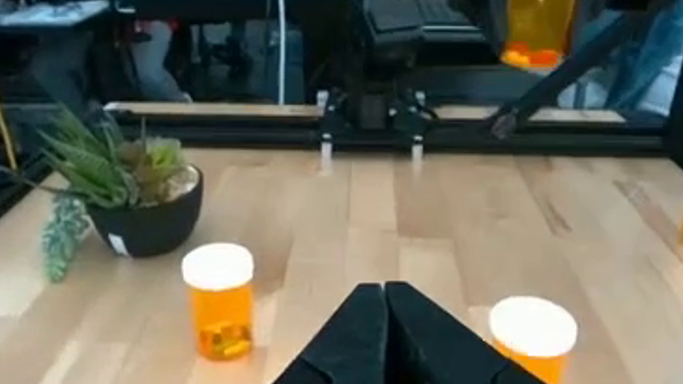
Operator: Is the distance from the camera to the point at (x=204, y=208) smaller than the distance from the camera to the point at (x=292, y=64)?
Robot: yes
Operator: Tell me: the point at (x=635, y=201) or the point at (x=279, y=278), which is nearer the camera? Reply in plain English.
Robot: The point at (x=279, y=278), it seems.
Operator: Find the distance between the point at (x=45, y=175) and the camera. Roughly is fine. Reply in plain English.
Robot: 65 cm or so.
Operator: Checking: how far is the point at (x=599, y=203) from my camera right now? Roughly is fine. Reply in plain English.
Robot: It's roughly 61 cm from the lens.
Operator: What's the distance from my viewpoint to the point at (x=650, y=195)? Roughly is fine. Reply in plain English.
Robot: Roughly 63 cm.
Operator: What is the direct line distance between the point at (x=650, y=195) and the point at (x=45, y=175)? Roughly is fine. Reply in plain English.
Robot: Straight line: 64 cm.
